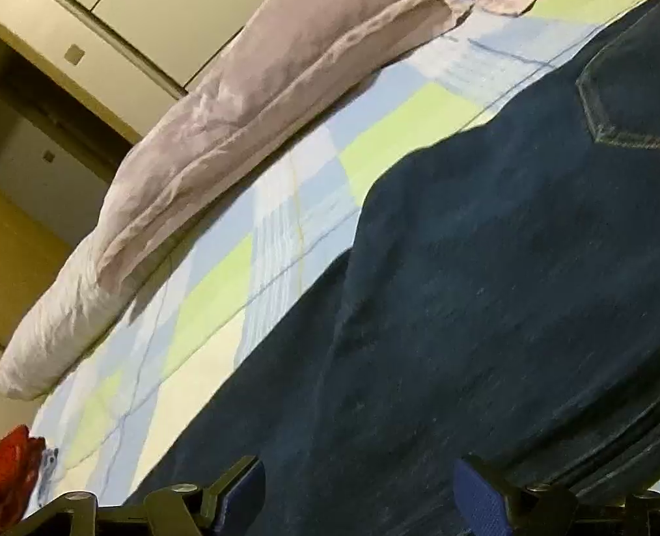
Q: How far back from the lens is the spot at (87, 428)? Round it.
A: 65 cm
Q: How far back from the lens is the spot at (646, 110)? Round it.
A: 19 cm
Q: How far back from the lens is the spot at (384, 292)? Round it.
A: 25 cm
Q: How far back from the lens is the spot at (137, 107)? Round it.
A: 215 cm
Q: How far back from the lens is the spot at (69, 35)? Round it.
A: 192 cm
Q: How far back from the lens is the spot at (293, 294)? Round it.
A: 42 cm
